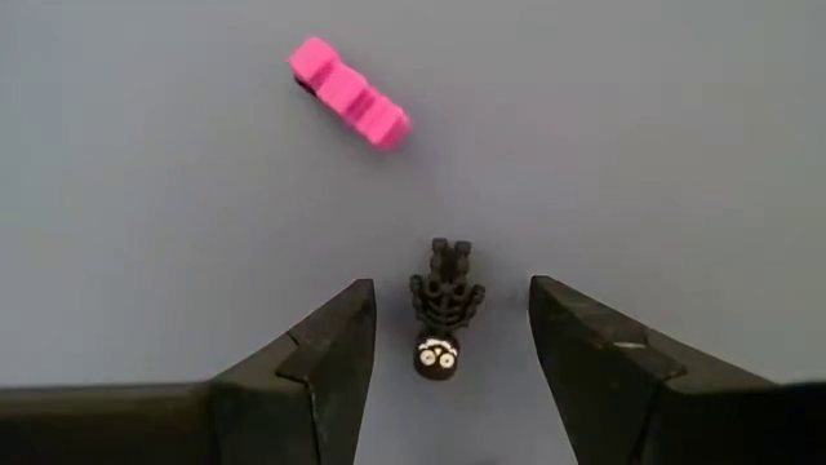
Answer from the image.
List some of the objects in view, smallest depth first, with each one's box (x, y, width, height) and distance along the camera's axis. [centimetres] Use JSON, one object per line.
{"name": "black skeleton toy figure", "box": [410, 239, 75, 141], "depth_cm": 10.3}
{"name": "pink plastic toy block", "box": [288, 37, 122, 113], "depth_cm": 10.3}

